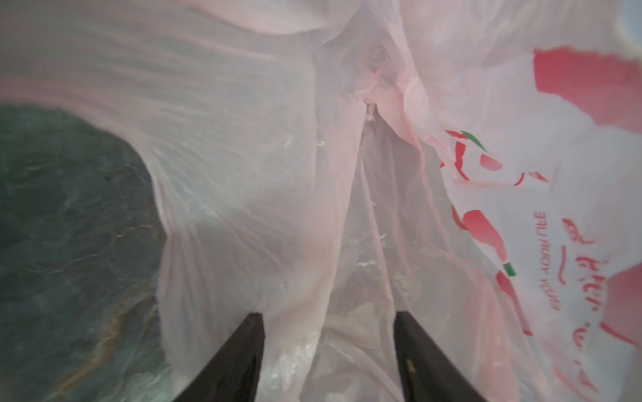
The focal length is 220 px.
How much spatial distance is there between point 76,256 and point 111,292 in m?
0.02

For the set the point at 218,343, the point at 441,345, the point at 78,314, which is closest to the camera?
the point at 78,314

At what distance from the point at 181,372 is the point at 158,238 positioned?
7.0 centimetres

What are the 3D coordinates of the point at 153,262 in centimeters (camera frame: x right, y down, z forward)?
(-9.5, 3.4, 12.5)

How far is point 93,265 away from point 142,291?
0.03 metres

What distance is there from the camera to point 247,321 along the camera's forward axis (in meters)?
0.09

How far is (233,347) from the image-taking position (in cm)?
7.2

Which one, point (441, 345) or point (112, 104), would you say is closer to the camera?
point (112, 104)

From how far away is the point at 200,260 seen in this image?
138mm

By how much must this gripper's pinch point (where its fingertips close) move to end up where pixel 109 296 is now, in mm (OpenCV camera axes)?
(-107, -4, 17)

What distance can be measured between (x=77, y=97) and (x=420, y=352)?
0.19 m

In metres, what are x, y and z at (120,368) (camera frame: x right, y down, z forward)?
(-0.100, 0.078, 0.110)

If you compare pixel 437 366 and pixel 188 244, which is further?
pixel 188 244

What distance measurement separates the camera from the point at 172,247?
131mm

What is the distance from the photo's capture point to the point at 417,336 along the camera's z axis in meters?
0.08

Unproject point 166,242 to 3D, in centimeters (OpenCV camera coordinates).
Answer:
(-9.1, 2.4, 13.0)

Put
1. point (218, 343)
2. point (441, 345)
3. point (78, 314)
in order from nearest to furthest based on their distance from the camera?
point (78, 314) → point (218, 343) → point (441, 345)

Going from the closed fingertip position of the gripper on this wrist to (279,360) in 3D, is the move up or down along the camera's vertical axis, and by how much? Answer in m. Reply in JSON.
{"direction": "down", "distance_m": 0.054}

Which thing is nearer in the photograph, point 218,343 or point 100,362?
point 100,362

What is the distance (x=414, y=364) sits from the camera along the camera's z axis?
7.6 cm

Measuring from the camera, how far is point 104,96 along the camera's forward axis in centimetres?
12.3

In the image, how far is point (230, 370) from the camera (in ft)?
0.21

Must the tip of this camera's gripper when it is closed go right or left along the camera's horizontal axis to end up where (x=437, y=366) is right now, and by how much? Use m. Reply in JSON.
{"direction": "right", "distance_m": 0.033}

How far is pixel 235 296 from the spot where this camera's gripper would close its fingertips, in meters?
0.08

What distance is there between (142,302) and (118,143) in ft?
0.27

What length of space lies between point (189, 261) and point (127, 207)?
0.04 m

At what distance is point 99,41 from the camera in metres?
0.12
